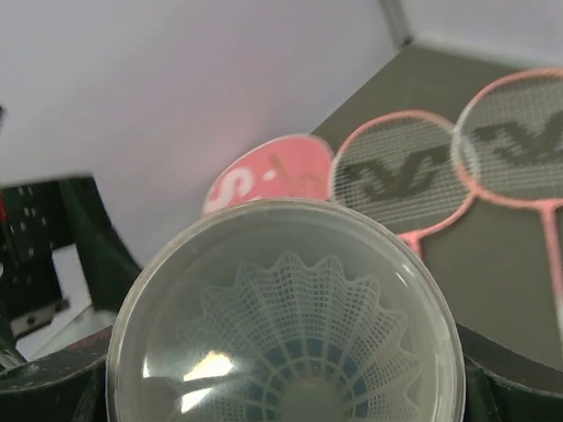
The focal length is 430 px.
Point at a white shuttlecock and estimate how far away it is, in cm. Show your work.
Location: (305, 408)
Edges: (191, 371), (420, 371)
Span in pixels = 420 − 191 = 229 px
Real span ≈ 4.4 cm
Depth = focal length × real span / span in pixels = 430 × 4.4 / 229 = 8.3 cm
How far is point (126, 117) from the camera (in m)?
0.642
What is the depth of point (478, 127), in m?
0.588
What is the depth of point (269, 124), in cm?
77.9
